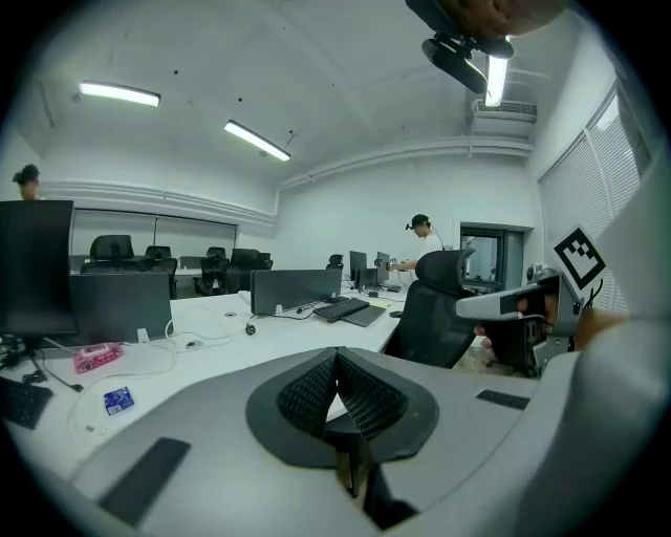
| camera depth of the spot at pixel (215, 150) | 215 centimeters |
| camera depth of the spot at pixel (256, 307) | 74 centimeters |
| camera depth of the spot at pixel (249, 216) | 321 centimeters |
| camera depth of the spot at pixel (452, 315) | 44 centimeters |
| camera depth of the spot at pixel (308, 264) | 331 centimeters |
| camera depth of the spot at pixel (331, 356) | 10 centimeters |
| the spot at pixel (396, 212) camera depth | 237 centimeters |
